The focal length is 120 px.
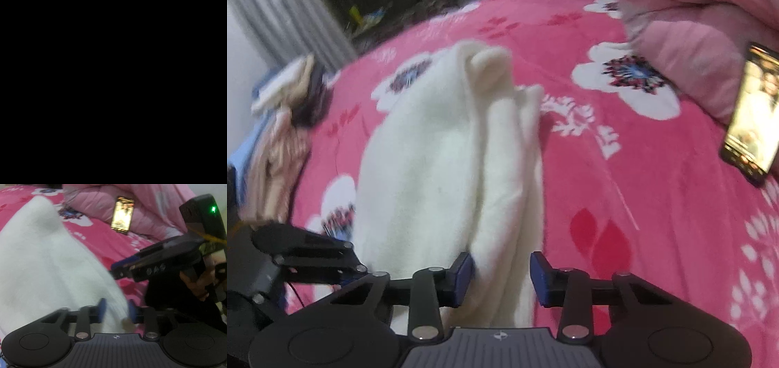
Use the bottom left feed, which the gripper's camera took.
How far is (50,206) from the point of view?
14.7cm

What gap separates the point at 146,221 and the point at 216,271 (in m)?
0.40

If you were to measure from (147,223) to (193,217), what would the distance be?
1.233 feet

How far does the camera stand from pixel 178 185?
13.67 inches

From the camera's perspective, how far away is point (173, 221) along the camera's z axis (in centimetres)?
45.1

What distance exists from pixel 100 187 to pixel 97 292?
1.453 ft

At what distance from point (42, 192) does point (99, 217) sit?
0.48 m

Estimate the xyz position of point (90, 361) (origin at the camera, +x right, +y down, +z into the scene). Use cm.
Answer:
(-1.1, 3.9, 4.3)

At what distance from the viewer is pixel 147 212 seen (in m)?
0.43

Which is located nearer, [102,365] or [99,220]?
[102,365]

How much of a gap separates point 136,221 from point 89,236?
22.3 centimetres

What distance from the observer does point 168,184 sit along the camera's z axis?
33.6 cm

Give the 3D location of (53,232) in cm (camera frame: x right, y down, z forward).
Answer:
(-9.8, -7.0, 16.5)

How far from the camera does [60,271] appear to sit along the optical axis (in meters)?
0.15

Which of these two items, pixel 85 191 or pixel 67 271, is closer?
pixel 67 271

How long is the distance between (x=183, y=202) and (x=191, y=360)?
57.1 cm

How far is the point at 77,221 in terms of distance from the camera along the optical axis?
391mm

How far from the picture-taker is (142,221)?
452 millimetres

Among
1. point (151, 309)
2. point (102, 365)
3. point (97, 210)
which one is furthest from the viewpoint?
point (97, 210)

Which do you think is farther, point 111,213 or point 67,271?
point 111,213

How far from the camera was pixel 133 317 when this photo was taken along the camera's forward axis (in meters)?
0.10

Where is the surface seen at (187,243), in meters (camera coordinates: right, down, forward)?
(0.083, -0.036, 0.111)

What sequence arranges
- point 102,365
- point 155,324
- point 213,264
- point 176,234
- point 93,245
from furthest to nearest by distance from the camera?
point 176,234 > point 93,245 > point 213,264 > point 155,324 > point 102,365
